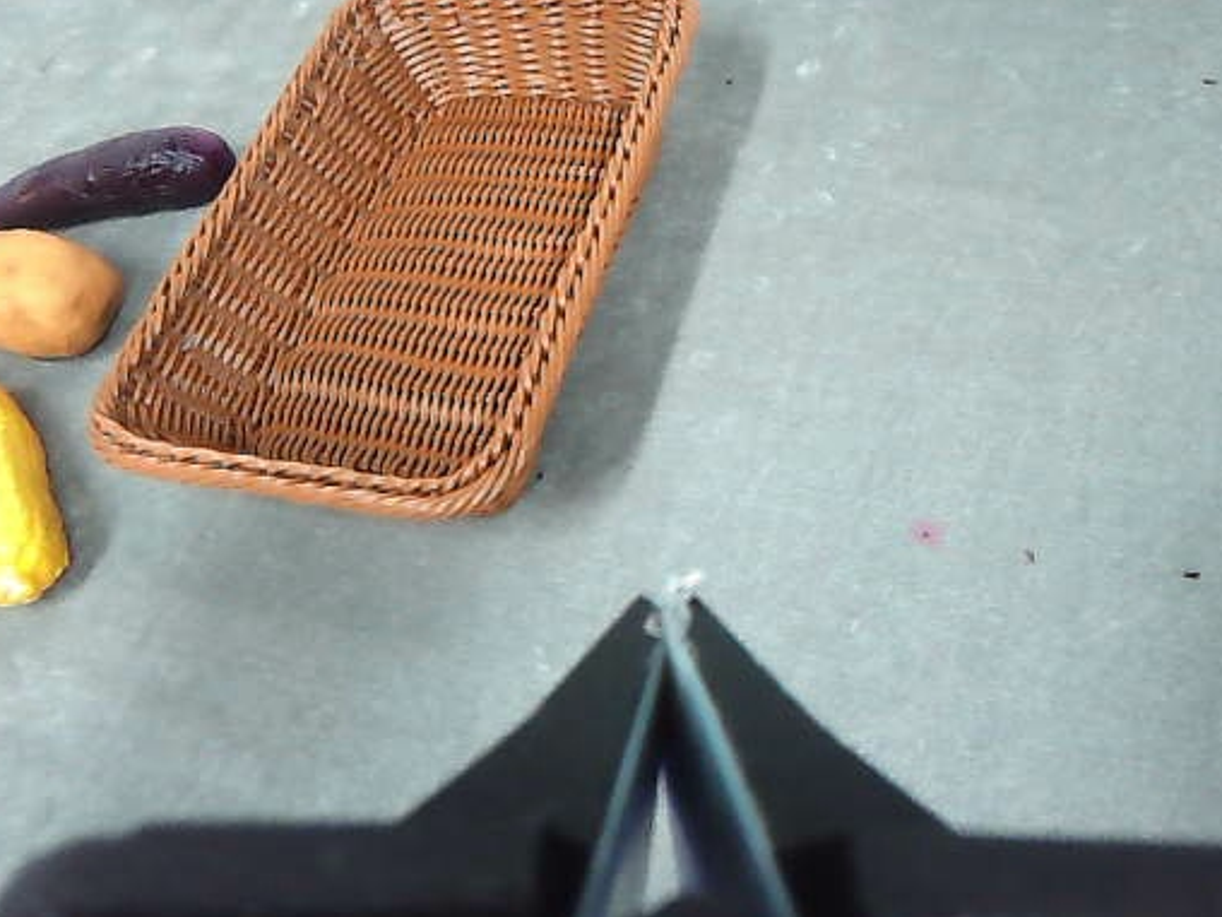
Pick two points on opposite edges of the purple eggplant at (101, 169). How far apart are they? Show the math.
Real size ≈ 3.9 cm
Opposite edges: (97, 143), (109, 219)
Size in the image = √((109 - 97)² + (219 - 143)²) = 77 px
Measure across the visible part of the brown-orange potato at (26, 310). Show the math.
Real size ≈ 6.0 cm
Opposite edges: (12, 353), (51, 235)
Size in the image = √((51 - 12)² + (353 - 235)²) = 124 px
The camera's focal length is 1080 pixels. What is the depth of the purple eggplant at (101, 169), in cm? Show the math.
Depth = focal length · real size / size in the image = 1080 · 3.9 / 77 = 54.7 cm
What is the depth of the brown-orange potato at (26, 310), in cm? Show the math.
Depth = focal length · real size / size in the image = 1080 · 6.0 / 124 = 52.3 cm
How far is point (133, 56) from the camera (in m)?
0.664
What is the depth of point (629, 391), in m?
0.462
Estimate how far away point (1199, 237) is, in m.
0.446
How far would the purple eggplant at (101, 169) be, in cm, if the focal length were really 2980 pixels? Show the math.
Depth = focal length · real size / size in the image = 2980 · 3.9 / 77 = 150.9 cm
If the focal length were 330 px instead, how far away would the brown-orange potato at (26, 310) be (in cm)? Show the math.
Depth = focal length · real size / size in the image = 330 · 6.0 / 124 = 16.0 cm
